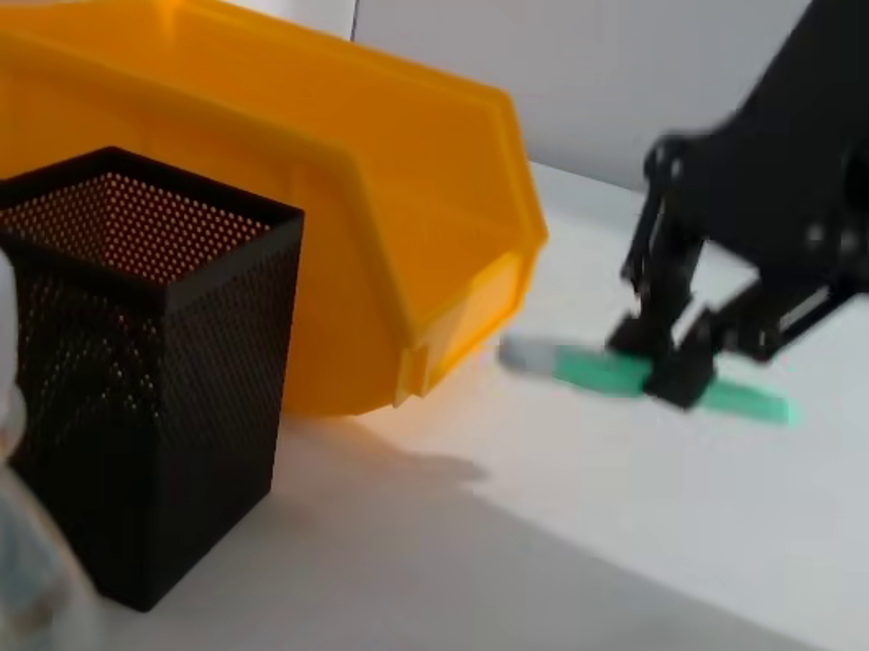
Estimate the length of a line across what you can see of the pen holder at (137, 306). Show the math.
True size ≈ 13.5 cm
Opposite edges: (108, 595), (156, 163)
Apparent size = √((156 − 108)² + (595 − 163)²) = 435 px
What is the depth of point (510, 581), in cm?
34.8
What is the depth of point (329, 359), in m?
0.380
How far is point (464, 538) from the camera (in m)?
0.363
